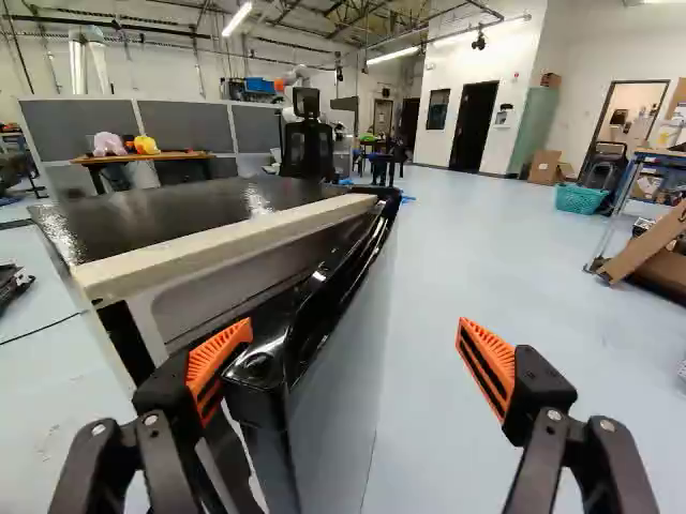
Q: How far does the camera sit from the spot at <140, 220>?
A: 32 cm
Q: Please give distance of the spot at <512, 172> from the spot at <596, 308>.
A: 555 cm
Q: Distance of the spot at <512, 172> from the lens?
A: 599 cm
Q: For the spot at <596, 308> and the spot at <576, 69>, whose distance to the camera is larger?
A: the spot at <576, 69>
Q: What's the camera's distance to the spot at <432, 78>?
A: 663 cm
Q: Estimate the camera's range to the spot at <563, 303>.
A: 161 cm
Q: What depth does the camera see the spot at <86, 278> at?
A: 19 cm
